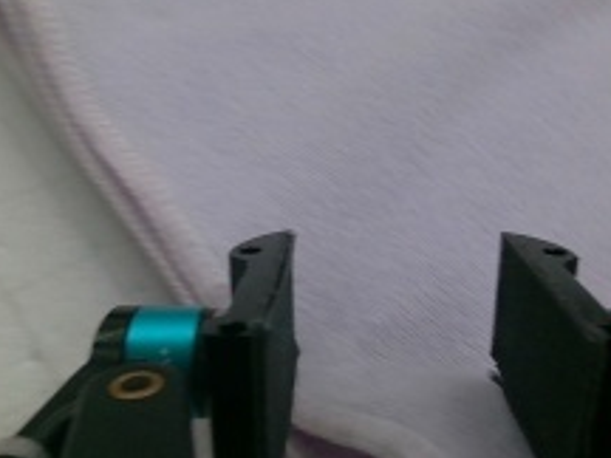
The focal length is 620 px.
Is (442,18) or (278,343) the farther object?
(442,18)

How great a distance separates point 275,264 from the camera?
0.089 m

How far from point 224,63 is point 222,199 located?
0.175 ft

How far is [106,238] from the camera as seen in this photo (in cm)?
13.4

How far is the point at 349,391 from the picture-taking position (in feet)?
0.343

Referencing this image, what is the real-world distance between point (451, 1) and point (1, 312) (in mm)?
171

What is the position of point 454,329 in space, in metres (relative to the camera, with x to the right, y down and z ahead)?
(0.031, 0.021, 0.124)

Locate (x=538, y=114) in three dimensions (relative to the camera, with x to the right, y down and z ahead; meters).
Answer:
(0.072, -0.035, 0.186)

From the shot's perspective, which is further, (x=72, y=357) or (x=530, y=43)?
(x=530, y=43)

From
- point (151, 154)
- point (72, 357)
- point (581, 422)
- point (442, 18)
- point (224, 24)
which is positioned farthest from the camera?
point (442, 18)

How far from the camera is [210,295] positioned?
0.362ft

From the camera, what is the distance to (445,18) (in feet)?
0.677

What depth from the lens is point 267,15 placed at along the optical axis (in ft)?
0.625

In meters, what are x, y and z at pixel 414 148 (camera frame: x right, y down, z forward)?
(0.030, -0.022, 0.167)

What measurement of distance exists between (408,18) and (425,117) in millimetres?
46

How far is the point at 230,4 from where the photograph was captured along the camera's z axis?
19.0 cm

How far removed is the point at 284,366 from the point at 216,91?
10.3 cm

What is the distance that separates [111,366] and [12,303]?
0.062 meters

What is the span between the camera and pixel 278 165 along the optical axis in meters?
0.153

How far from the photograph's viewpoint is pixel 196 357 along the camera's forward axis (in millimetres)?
78

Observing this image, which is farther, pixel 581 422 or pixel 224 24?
pixel 224 24

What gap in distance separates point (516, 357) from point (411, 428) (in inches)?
0.78

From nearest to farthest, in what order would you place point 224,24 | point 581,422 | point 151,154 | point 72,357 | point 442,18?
point 581,422, point 72,357, point 151,154, point 224,24, point 442,18
